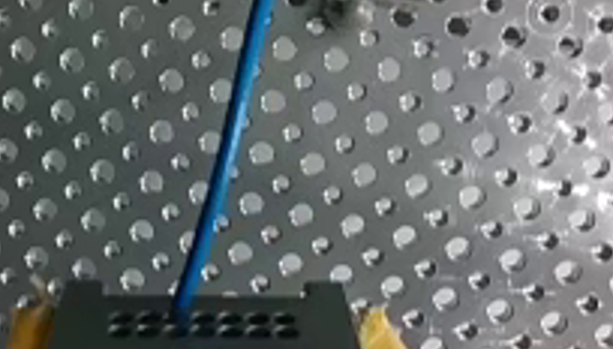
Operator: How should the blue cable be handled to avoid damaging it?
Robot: Gently, without sharp bends or tugging.
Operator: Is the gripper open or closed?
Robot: It cannot be determined with certainty, as the gripper's jaws are not clearly visible.
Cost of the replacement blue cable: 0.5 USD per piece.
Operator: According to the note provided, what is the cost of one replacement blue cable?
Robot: 0.5 USD
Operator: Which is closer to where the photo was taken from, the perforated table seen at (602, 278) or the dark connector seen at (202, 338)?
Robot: dark connector
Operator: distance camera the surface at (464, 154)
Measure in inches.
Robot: 13.7
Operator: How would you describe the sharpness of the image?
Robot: The image is somewhat blurry and lacks fine detail.
